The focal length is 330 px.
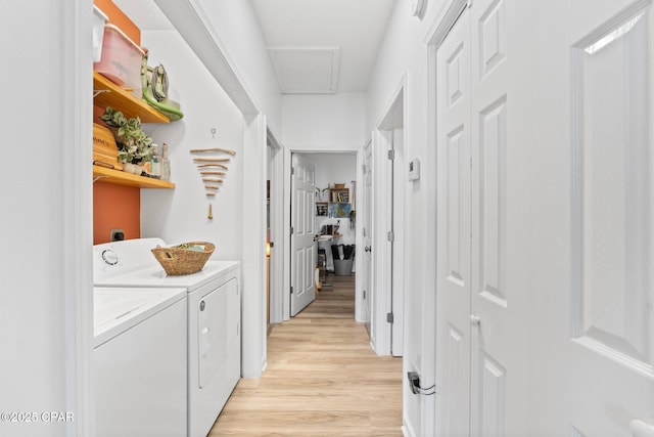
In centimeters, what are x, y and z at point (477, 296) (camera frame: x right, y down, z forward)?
(49, 25, 107)

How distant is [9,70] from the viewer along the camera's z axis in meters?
0.51

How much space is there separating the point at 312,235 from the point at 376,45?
2.54 metres

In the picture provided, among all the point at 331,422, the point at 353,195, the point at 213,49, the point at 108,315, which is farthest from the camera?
the point at 353,195

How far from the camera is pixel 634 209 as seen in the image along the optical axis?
1.73ft

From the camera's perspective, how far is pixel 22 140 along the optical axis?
535 mm

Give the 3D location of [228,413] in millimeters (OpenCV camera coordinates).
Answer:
(-605, 1197, 2029)

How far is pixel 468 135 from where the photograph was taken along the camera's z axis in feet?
3.75

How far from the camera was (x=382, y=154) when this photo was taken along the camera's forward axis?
289cm

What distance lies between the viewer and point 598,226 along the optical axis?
597 mm

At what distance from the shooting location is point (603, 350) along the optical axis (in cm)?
58

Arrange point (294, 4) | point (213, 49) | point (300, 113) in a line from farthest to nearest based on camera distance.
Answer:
point (300, 113), point (294, 4), point (213, 49)

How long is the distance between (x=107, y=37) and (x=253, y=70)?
2.87 feet

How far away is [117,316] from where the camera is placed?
1.13m

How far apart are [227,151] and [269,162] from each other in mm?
1092

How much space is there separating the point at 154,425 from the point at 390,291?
2037 mm

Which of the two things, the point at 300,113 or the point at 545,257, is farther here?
the point at 300,113

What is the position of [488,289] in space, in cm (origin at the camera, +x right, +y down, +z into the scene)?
(50, 22, 101)

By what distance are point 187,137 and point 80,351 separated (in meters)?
2.19

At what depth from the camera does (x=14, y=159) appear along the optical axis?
1.71 ft

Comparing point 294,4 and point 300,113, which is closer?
point 294,4

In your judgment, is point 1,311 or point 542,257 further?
point 542,257

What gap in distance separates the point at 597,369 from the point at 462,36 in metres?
1.11
